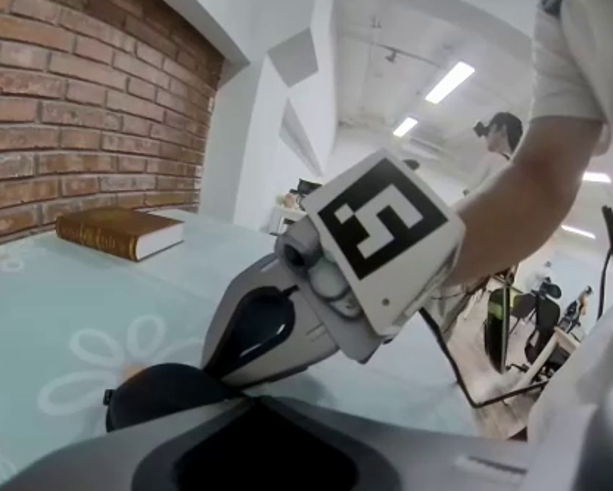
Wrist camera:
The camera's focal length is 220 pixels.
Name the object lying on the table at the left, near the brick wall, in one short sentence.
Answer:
It is a brown hardcover book.
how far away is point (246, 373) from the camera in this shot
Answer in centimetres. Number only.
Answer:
13.1
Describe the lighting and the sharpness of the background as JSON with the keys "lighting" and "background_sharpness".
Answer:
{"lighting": "bright indoor lighting", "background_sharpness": "somewhat blurry"}
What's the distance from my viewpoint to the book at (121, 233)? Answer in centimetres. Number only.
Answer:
28.3
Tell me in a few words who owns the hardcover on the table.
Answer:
Can't tell from the photo.
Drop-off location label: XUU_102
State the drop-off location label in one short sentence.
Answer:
The drop-off location label is XUU_102.
